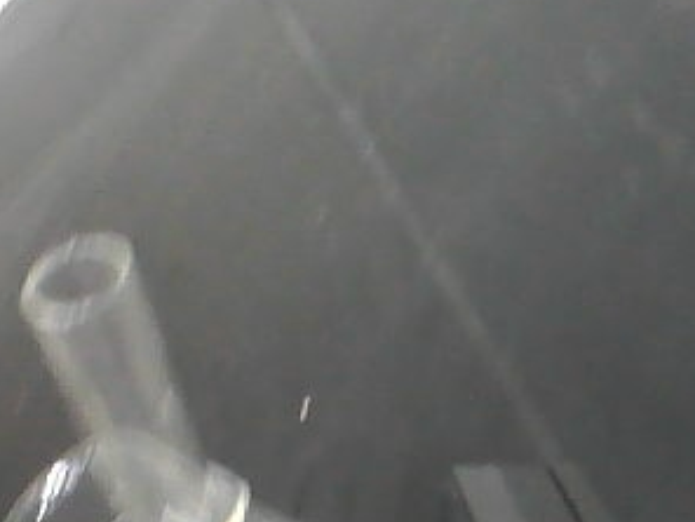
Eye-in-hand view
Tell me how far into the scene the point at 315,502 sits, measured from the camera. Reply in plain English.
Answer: Measured from the camera, the point at 315,502 is 35.5 cm away.
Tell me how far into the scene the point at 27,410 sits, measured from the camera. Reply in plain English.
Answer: Measured from the camera, the point at 27,410 is 48.3 cm away.
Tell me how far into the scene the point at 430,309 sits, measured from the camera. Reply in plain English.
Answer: Measured from the camera, the point at 430,309 is 36.7 cm away.
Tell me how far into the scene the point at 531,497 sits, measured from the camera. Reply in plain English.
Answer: Measured from the camera, the point at 531,497 is 10.7 cm away.
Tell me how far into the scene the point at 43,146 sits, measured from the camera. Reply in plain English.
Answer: Measured from the camera, the point at 43,146 is 58.2 cm away.
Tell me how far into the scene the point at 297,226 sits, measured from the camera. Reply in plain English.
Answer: Measured from the camera, the point at 297,226 is 42.6 cm away.
